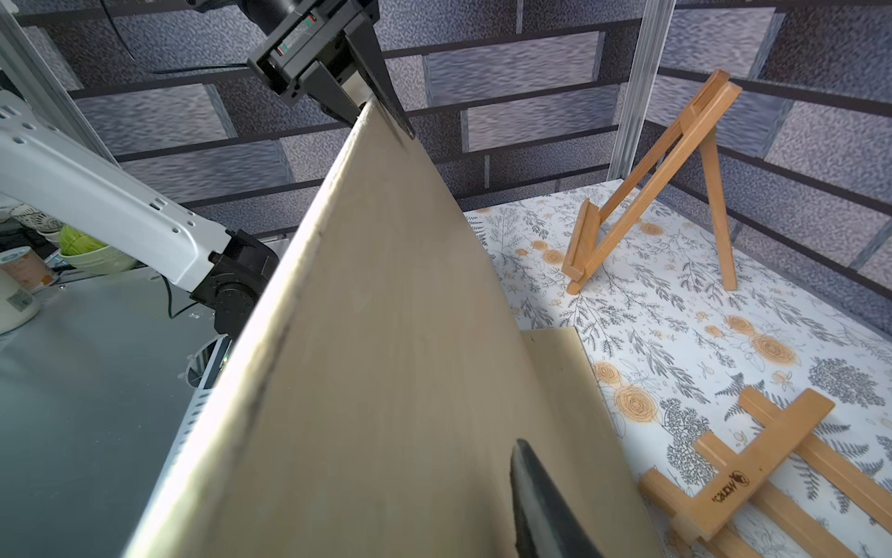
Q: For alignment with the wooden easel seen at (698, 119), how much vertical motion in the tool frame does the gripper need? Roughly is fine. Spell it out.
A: up by eight centimetres
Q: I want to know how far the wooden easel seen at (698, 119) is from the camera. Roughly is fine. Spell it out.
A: thirty-three centimetres
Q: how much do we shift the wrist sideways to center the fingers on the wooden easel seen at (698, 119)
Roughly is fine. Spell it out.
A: right by twenty-six centimetres
